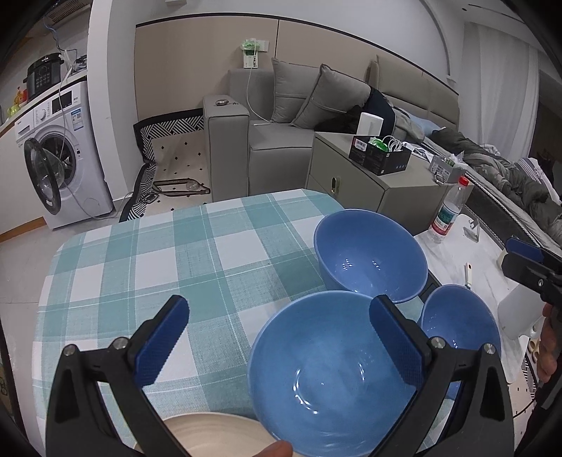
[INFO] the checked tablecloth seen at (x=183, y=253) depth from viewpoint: 34.1 cm
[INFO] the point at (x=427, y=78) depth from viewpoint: 152.9 cm
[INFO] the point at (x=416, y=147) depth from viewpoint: 89.5 cm
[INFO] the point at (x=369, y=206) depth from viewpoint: 58.5 cm
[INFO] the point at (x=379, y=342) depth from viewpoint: 19.8 cm
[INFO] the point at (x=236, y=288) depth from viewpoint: 30.4 cm
